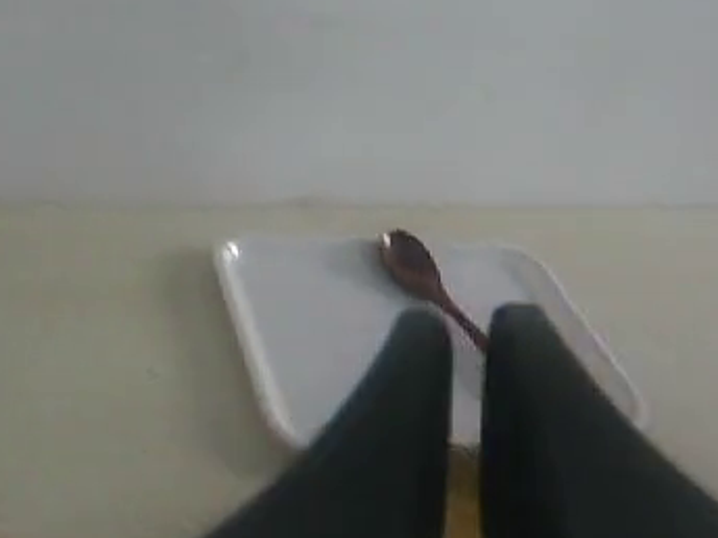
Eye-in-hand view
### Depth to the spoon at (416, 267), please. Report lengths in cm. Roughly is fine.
75 centimetres or so.

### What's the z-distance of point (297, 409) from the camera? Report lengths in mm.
I'd estimate 616 millimetres.

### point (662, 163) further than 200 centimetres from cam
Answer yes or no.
no

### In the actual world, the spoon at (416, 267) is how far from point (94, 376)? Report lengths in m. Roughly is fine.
Approximately 0.25 metres.

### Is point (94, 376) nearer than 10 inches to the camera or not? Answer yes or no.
no

